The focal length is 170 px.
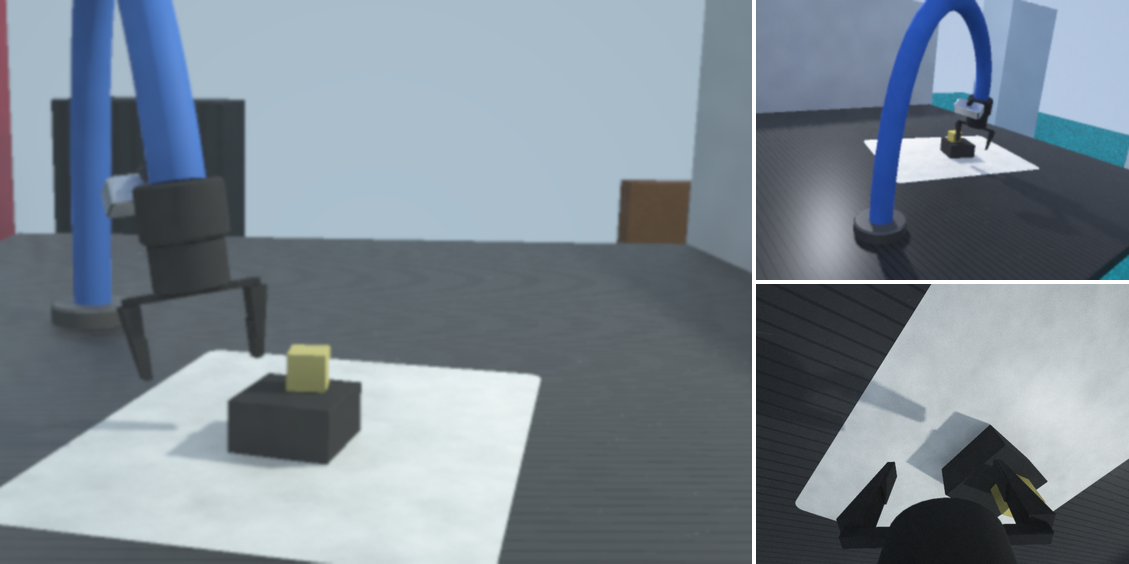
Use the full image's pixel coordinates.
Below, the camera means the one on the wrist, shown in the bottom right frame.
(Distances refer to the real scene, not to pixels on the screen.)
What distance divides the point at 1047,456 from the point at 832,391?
0.255 meters

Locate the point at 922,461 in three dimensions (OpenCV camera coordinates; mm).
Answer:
(-24, 45, 201)

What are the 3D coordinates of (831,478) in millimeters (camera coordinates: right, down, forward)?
(-131, 63, 198)

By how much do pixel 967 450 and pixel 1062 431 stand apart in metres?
0.117

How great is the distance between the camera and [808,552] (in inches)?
10.12

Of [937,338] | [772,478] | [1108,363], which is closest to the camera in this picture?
[937,338]

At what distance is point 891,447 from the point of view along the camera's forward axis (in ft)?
0.615

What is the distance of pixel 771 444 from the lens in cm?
17.1

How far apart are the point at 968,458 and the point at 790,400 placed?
178 millimetres

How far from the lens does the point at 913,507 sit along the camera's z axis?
0.072 meters

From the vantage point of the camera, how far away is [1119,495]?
27.2 centimetres

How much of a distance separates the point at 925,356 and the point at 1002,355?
0.231 ft

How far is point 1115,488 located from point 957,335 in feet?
1.095

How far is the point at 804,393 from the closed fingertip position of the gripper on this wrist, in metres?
0.142

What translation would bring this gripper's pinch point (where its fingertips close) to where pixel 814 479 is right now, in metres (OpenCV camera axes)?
(-0.150, 0.027, 0.055)

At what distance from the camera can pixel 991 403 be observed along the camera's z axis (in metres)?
0.176

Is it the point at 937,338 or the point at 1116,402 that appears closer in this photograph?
the point at 937,338

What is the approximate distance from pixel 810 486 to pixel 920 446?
141 millimetres

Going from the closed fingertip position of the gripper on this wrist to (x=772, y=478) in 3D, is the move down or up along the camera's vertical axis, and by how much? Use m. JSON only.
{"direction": "down", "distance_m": 0.024}

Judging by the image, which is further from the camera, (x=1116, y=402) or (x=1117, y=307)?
(x=1116, y=402)

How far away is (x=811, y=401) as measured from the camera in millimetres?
156

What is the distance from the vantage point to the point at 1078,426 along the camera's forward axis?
201 mm

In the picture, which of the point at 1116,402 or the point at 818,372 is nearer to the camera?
the point at 818,372

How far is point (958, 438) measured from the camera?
7.52 inches

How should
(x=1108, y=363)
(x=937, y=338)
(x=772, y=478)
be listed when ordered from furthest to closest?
(x=772, y=478)
(x=1108, y=363)
(x=937, y=338)

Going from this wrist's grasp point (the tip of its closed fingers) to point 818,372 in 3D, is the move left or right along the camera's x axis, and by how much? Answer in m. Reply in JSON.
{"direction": "left", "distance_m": 0.109}

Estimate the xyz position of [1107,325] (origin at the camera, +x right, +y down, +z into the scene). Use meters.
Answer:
(0.149, -0.089, 0.153)
